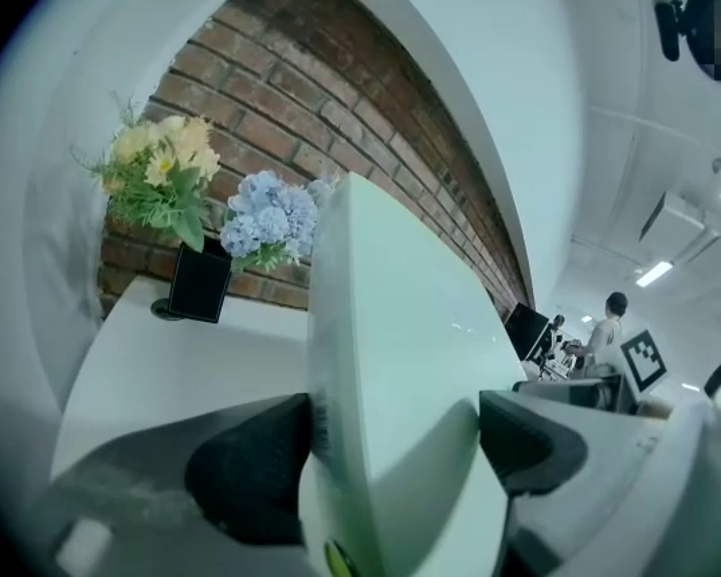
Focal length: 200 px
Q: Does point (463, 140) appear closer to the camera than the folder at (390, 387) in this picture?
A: no
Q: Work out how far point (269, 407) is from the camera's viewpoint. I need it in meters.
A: 0.067 m
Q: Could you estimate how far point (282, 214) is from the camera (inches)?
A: 8.4 in
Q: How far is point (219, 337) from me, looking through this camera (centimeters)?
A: 29.7 cm
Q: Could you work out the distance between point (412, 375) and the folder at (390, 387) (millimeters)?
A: 14 mm
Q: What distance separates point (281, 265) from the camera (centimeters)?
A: 44.8 cm
